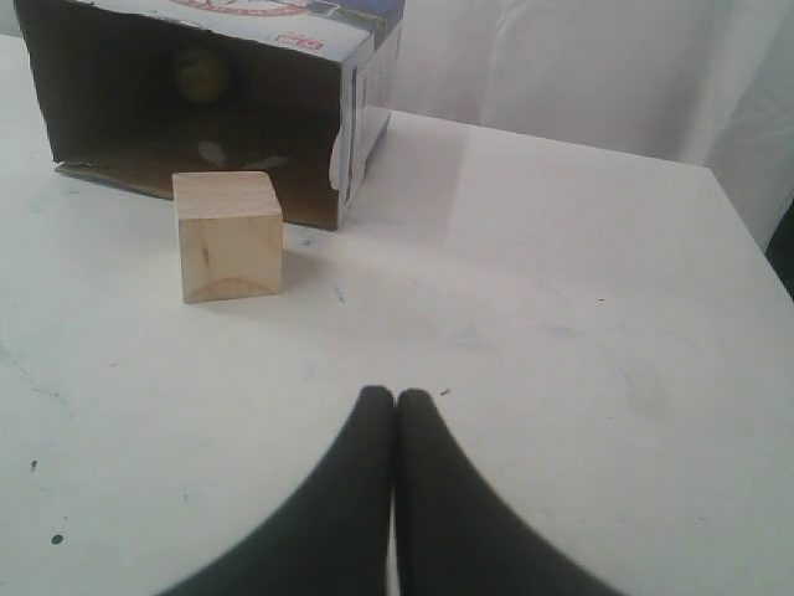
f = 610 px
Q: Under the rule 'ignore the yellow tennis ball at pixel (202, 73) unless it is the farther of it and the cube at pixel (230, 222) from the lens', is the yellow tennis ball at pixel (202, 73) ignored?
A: no
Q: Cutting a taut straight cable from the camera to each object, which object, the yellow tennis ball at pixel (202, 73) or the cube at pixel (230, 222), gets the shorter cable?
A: the cube
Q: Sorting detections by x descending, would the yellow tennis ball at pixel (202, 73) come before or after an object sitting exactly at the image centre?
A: after
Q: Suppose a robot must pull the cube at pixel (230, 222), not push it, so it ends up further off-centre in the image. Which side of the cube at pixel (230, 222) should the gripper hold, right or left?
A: left
